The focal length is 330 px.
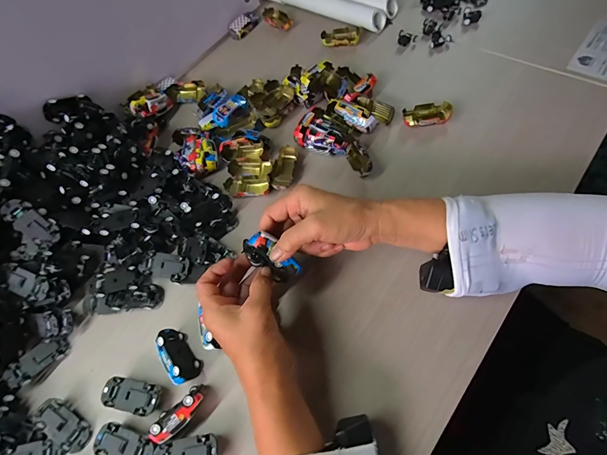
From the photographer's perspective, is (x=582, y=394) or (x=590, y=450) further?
(x=582, y=394)

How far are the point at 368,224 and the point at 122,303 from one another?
307 mm

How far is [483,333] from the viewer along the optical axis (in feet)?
1.083

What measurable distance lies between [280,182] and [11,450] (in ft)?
1.333

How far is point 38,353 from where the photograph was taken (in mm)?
377

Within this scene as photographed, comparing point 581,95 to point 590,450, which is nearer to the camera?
point 590,450

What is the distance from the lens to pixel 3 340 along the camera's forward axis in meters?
0.373

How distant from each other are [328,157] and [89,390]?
398 mm

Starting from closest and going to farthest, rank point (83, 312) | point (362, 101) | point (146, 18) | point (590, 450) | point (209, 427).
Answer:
point (590, 450) → point (209, 427) → point (83, 312) → point (362, 101) → point (146, 18)

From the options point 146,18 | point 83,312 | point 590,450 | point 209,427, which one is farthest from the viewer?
point 146,18

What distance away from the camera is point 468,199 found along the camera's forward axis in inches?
12.64

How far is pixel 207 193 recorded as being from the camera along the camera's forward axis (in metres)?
0.425

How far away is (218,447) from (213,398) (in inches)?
1.71

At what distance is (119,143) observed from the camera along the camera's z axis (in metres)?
0.429

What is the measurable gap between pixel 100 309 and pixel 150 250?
0.092 meters

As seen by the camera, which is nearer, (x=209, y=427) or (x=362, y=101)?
(x=209, y=427)

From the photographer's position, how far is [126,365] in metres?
0.367

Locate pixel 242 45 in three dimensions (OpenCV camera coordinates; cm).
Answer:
(-10.9, -32.4, 58.7)

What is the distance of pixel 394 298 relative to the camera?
356 mm

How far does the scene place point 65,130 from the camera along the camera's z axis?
452 mm

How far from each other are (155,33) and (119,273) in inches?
16.44

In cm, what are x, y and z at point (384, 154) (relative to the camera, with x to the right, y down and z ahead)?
(10.9, -9.8, 44.4)

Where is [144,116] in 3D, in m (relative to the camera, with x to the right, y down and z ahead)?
(-0.239, -0.167, 0.495)
